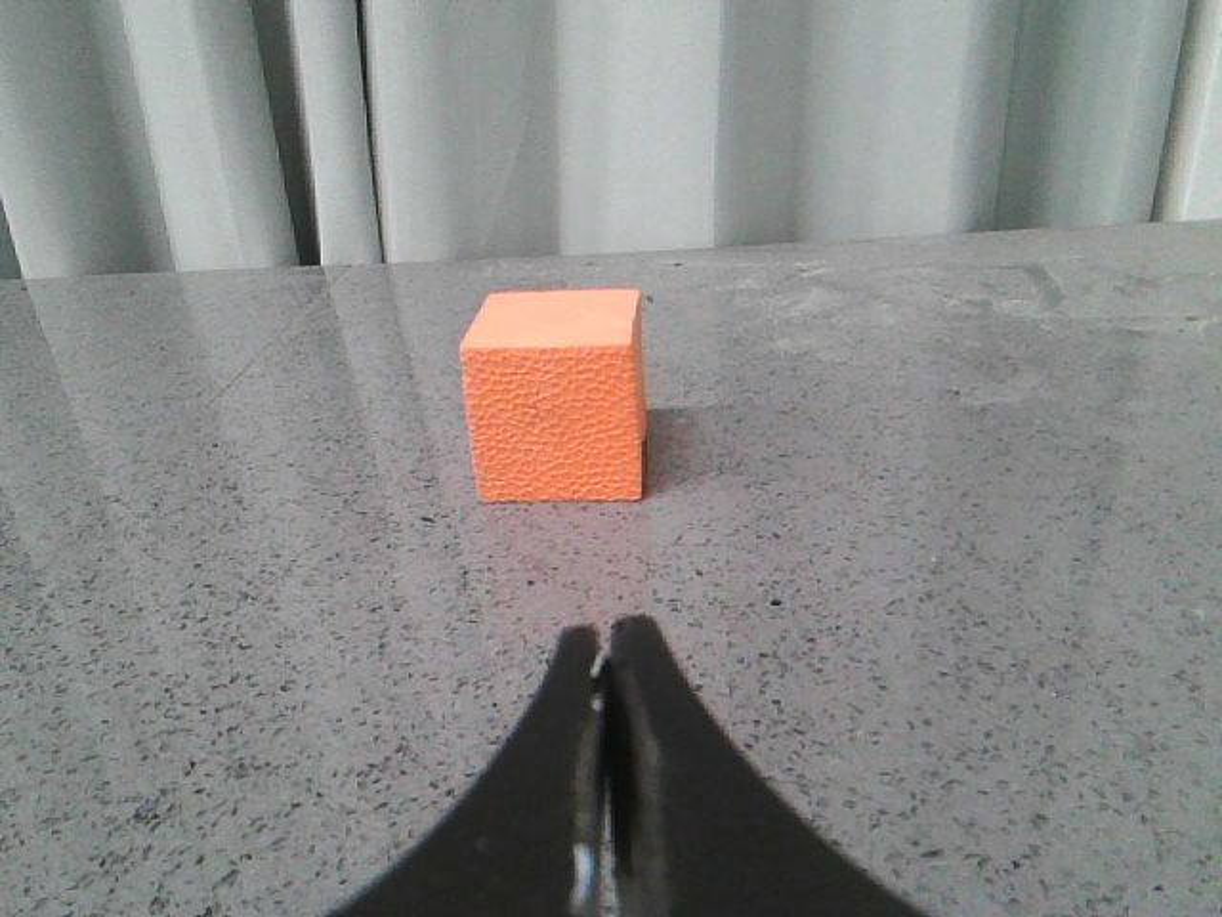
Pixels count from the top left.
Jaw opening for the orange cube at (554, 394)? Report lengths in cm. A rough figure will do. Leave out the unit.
6
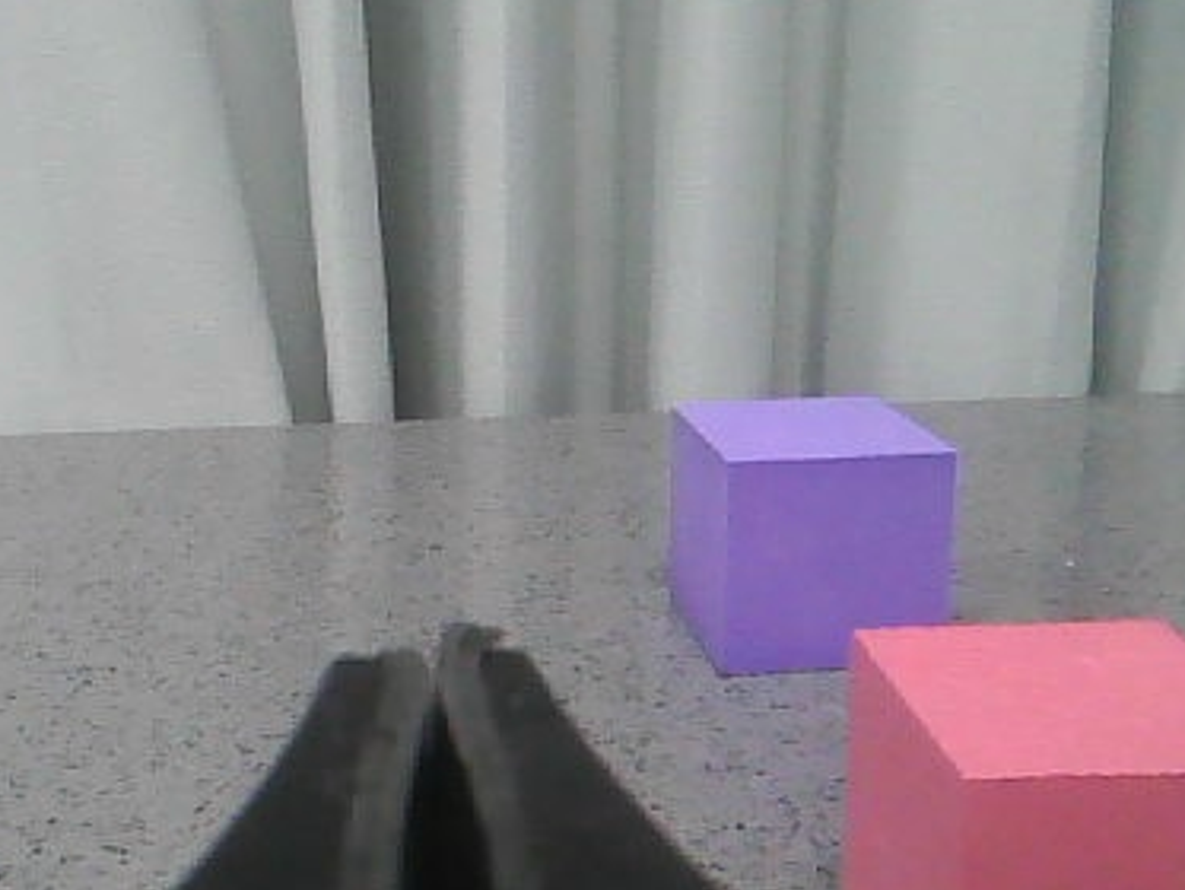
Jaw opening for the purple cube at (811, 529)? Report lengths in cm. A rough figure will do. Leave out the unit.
8
